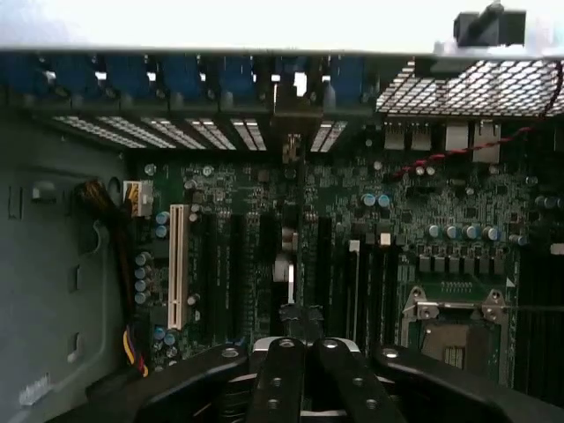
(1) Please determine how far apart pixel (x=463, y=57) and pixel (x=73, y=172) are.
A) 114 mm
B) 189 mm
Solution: B
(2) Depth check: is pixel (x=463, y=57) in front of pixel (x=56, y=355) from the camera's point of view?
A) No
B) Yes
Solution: B
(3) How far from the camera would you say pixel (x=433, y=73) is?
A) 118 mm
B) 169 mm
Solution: A
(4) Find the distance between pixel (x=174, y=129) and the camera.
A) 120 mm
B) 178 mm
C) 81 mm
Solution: B
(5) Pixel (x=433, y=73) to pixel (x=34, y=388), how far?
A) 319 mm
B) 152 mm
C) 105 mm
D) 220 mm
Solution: D
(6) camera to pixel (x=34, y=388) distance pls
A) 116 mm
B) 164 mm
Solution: B
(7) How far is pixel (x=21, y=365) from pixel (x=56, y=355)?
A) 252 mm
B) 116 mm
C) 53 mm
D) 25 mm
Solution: D
